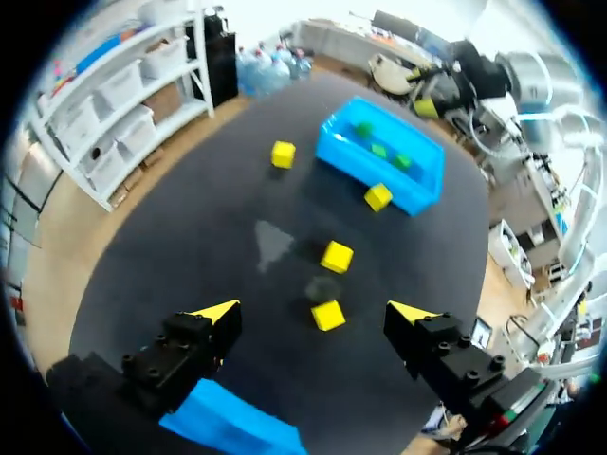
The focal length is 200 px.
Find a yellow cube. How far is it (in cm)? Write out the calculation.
Position in the image: (327, 315)
Edges: (315, 321), (341, 310)
Apparent span = √((341 - 315)² + (321 - 310)²) = 28 px
Real span ≈ 3.4 cm
Depth = focal length × real span / apparent span = 200 × 3.4 / 28 = 24.3 cm
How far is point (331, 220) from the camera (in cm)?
31.3
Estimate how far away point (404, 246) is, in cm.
31.9
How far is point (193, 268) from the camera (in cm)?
24.7
